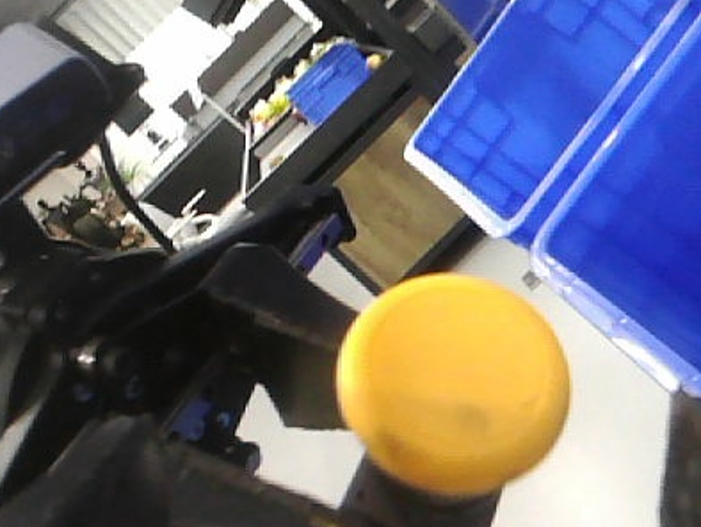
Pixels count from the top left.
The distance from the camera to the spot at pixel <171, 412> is 8.9 inches.
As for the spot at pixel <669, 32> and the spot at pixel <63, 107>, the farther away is the spot at pixel <669, 32>.
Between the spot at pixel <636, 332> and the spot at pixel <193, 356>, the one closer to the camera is the spot at pixel <193, 356>.
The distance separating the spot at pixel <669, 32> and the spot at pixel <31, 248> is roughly 18.4 inches.
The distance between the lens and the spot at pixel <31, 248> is 9.6 inches.
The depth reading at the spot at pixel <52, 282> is 8.6 inches.
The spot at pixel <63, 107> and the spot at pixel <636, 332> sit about 11.2 inches from each other.
